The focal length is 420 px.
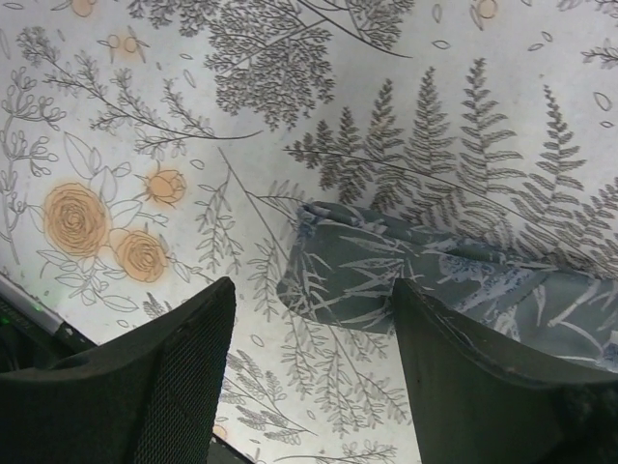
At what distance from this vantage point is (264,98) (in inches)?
7.43

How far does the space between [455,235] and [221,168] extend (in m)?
0.110

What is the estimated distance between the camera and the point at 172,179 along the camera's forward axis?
204 mm

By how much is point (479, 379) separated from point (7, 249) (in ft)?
0.832

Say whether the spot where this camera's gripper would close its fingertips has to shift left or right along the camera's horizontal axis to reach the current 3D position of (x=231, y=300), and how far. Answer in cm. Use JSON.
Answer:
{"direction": "left", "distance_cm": 2.8}

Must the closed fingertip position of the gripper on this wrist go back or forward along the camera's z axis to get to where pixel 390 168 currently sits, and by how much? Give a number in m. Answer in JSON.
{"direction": "forward", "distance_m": 0.034}

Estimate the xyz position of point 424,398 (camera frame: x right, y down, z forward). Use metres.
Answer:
(0.030, 0.043, 0.107)

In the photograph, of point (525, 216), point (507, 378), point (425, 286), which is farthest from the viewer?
point (525, 216)

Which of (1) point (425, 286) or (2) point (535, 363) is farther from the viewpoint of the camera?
(1) point (425, 286)

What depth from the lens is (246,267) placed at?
0.205 metres

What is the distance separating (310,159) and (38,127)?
0.142 m

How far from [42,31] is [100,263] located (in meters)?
0.117

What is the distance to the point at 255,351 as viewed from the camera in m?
0.212

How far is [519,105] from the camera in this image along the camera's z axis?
169 millimetres

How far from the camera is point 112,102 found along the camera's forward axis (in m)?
0.204

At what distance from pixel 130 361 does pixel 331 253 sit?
8.8cm

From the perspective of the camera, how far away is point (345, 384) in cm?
20.6

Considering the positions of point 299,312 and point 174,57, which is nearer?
point 299,312

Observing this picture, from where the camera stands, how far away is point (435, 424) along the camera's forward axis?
0.317 ft

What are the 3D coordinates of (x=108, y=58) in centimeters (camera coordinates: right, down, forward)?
(-9.5, -8.3, 20.0)

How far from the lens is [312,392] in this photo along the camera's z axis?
0.689 feet

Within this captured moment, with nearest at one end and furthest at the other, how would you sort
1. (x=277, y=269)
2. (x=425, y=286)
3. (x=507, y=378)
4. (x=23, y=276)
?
(x=507, y=378) → (x=425, y=286) → (x=277, y=269) → (x=23, y=276)

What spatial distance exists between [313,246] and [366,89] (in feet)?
0.247

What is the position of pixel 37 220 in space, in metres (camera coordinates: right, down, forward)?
(-0.145, -0.006, 0.224)

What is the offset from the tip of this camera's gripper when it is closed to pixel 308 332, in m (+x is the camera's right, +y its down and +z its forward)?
(-0.002, 0.029, 0.055)

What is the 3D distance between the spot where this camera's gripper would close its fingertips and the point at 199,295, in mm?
44

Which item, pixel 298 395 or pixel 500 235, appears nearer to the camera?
pixel 500 235
